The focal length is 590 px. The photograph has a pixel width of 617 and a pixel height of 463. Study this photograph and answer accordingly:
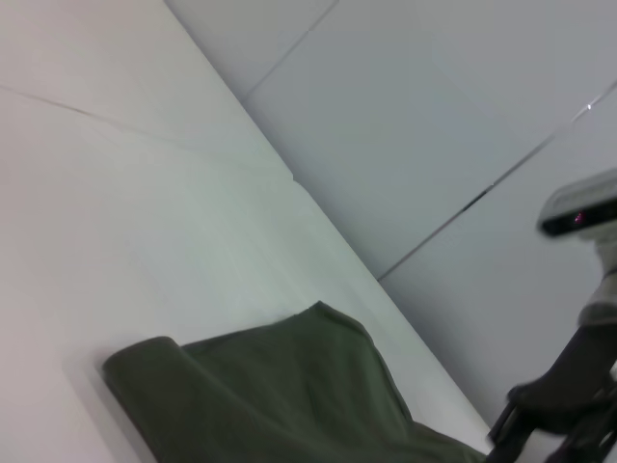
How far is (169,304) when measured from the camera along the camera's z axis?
0.406 metres

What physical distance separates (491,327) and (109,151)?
0.580 meters

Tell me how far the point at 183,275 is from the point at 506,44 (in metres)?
0.605

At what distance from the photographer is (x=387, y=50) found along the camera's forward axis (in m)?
0.883

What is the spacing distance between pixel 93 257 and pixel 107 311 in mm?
44

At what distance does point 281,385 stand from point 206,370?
0.268 ft

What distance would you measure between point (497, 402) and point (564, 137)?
1.232 ft

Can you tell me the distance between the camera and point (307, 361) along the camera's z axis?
18.82 inches

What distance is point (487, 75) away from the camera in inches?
32.69

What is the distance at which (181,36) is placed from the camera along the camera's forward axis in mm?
945

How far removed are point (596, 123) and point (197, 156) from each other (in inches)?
20.64

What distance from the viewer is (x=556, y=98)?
2.619 feet

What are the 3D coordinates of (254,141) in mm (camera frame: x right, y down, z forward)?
(-69, -138, 859)

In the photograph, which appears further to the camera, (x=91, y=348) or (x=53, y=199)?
(x=53, y=199)

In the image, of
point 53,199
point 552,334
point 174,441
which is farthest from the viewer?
point 552,334

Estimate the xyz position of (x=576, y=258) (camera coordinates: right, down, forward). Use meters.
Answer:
(0.367, 0.031, 0.790)

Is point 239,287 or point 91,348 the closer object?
point 91,348

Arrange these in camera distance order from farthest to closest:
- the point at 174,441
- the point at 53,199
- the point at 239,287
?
the point at 239,287 > the point at 53,199 > the point at 174,441

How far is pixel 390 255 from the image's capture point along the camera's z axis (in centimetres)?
88.1

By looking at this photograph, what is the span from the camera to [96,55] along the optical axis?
61.5 cm

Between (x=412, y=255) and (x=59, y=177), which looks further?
(x=412, y=255)

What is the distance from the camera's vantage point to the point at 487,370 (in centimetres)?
83.0

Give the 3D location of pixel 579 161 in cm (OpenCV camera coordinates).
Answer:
(36.9, -9.8, 78.9)
